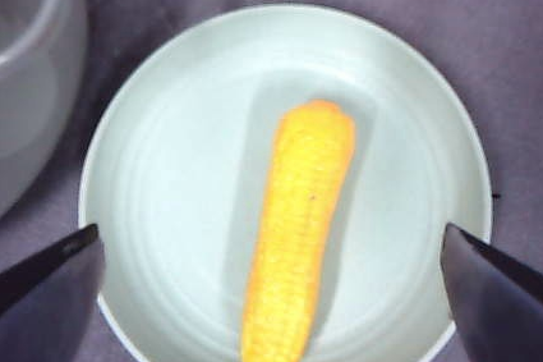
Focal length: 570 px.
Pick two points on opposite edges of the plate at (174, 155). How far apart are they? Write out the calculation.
Physical size ≈ 20.2 cm
Edge pixels: (79, 209), (491, 209)
Size in the image = 491 - 79 = 412 px
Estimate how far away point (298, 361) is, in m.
0.265
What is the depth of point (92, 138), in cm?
32.8
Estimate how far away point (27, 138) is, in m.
0.272
